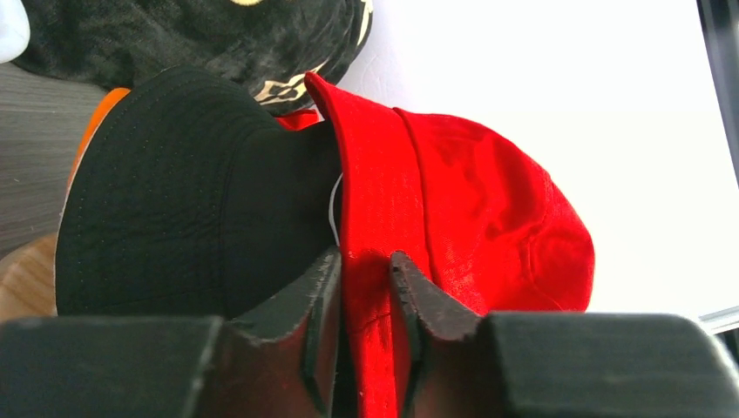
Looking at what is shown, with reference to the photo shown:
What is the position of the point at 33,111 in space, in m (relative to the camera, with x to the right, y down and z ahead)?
(-0.267, -0.079, 0.296)

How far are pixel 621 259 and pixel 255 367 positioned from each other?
101.8cm

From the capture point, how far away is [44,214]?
0.275m

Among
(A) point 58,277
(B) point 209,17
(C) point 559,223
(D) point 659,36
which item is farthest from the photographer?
(D) point 659,36

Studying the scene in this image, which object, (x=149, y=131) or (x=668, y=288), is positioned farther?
(x=668, y=288)

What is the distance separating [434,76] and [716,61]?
1.892ft

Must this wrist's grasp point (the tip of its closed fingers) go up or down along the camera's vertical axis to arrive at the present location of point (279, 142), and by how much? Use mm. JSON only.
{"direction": "up", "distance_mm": 50}

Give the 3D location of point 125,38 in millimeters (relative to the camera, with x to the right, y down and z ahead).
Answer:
(-209, -148, 318)

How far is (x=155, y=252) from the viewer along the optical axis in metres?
0.145

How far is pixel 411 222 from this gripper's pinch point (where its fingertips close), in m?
0.025

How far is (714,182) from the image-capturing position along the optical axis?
0.815 m

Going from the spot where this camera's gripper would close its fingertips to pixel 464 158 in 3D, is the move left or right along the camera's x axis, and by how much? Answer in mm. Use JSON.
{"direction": "right", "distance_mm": 47}

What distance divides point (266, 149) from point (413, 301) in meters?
0.114

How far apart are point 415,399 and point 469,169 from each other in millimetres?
121

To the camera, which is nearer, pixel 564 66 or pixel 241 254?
pixel 241 254

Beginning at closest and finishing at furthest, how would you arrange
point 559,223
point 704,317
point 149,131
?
point 149,131 → point 559,223 → point 704,317

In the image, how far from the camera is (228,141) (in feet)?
0.574

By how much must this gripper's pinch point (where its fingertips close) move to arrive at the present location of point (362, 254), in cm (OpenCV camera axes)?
(0.0, -0.2, -1.2)

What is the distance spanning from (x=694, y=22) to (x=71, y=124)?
3.493 feet

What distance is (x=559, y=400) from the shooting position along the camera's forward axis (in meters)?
0.030

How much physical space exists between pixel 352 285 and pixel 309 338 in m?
0.056

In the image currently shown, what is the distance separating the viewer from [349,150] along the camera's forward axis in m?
0.143

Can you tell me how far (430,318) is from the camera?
78 millimetres

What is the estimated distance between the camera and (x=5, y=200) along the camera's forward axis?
253 millimetres

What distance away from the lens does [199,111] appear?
0.588 ft

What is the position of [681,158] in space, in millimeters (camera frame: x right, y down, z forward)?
(680, -115, 811)

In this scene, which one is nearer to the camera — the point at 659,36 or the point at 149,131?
the point at 149,131
